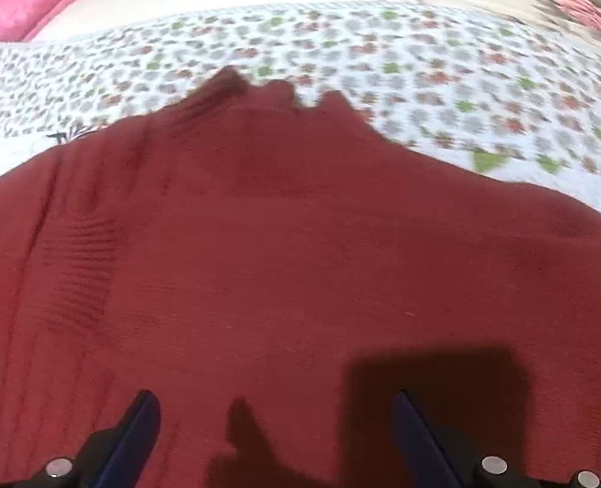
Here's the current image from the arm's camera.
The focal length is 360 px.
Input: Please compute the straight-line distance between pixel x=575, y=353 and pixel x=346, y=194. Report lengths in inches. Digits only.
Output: 6.4
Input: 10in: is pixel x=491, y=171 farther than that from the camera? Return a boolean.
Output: False
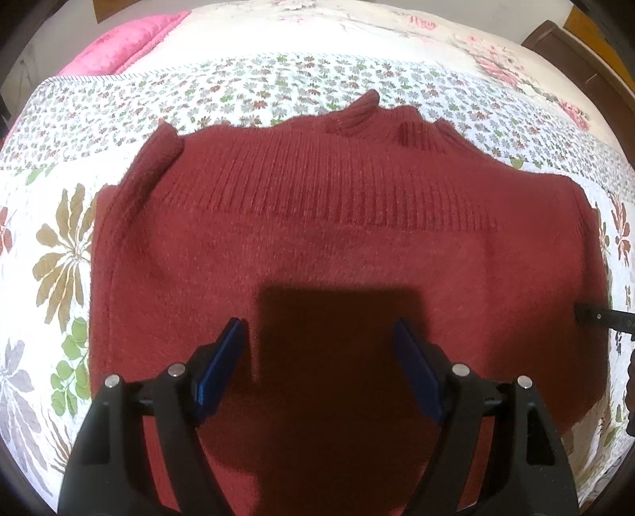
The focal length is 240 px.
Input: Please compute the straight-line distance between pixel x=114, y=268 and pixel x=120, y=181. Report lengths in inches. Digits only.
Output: 2.1
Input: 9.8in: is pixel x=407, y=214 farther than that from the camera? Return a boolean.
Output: False
